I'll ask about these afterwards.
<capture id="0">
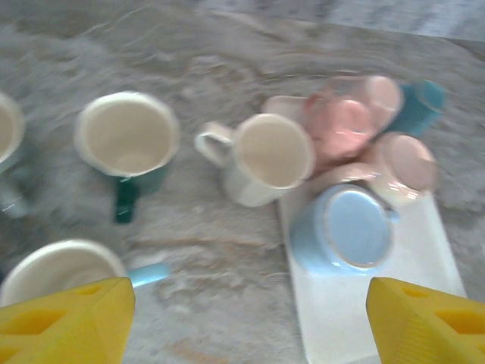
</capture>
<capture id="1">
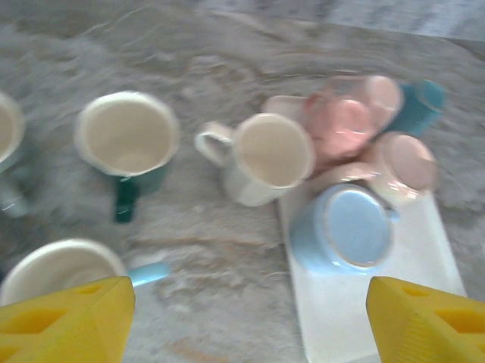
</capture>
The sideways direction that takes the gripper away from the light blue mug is left.
